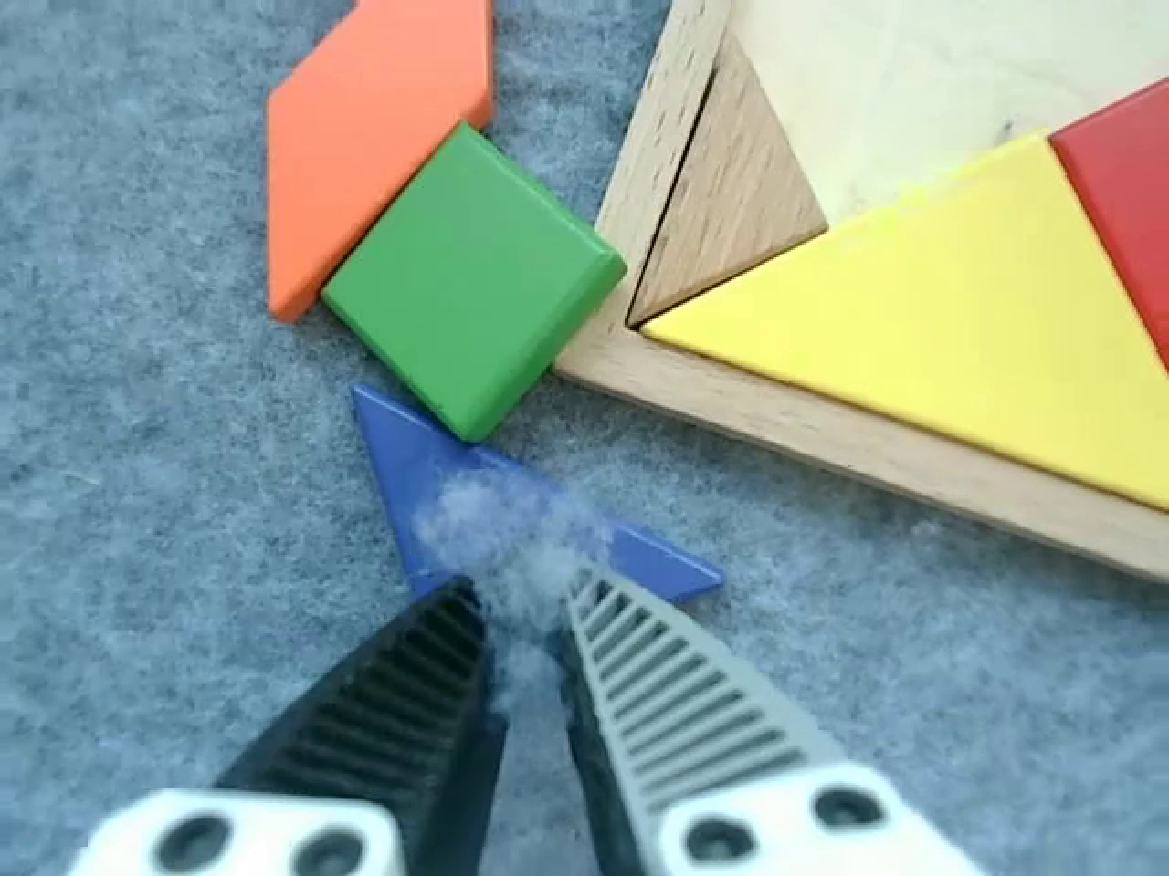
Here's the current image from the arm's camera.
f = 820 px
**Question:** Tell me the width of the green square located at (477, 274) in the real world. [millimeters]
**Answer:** 35mm

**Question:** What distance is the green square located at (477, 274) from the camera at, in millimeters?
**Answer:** 121mm

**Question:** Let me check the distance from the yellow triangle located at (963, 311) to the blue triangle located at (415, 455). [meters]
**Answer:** 0.085m

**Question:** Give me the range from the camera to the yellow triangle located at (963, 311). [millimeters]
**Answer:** 124mm

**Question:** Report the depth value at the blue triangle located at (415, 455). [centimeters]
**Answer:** 12.5cm

